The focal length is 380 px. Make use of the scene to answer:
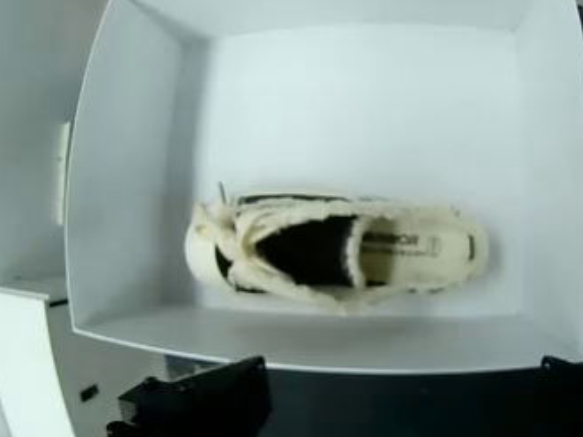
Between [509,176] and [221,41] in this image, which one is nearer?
[509,176]

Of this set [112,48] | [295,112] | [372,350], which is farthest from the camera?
[295,112]

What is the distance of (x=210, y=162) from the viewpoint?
1.263ft

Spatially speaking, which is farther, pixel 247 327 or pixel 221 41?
pixel 221 41

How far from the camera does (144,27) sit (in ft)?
1.08

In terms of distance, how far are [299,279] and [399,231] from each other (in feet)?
0.31

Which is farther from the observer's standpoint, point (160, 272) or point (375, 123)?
point (160, 272)

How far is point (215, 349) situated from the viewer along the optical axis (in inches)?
9.47

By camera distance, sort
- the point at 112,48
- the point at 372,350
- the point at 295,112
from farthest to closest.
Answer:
the point at 295,112 → the point at 112,48 → the point at 372,350

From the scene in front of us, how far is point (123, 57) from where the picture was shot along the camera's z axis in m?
0.31

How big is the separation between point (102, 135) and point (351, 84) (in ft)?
0.78

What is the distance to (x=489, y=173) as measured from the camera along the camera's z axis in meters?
0.31

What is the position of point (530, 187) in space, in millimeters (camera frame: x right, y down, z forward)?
(206, -30, 280)

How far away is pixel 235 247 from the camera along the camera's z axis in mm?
284

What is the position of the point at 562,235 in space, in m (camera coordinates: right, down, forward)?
(0.181, 0.010, 0.206)

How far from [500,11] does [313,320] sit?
0.34 meters

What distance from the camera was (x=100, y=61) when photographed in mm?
283

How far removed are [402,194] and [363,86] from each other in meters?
0.11

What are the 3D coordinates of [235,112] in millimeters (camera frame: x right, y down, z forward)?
(-62, -108, 379)

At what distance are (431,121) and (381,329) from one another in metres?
0.19

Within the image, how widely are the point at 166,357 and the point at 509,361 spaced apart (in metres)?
0.36

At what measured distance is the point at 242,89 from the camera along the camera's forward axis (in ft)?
1.24

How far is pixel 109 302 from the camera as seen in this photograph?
12.29 inches
